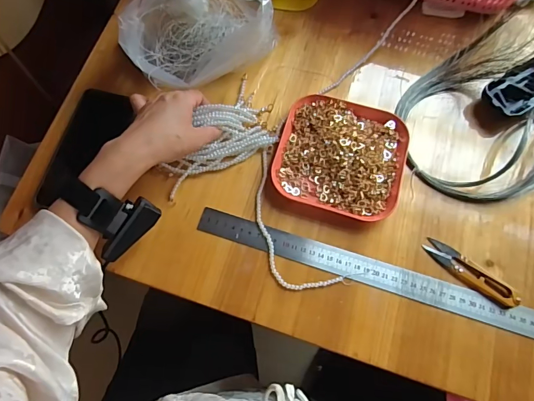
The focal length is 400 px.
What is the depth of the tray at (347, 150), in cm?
46.7
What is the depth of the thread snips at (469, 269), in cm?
42.1
